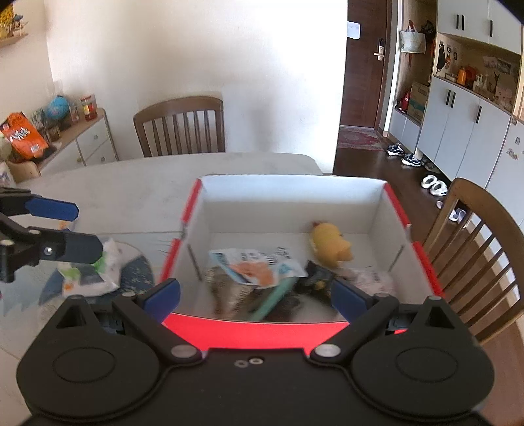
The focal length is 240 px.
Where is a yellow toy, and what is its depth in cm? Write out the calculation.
Pixel: (331, 249)
Opposite edges: (314, 252), (342, 236)
Span in pixels = √((342 - 314)² + (252 - 236)²) = 32 px
Actual span ≈ 4.5 cm
Depth = focal length · actual span / span in pixels = 240 · 4.5 / 32 = 33.8 cm
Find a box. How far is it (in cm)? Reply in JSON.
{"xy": [419, 90], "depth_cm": 174.0}
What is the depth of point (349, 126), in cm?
270.6
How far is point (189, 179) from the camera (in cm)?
53.0
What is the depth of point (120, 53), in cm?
85.1
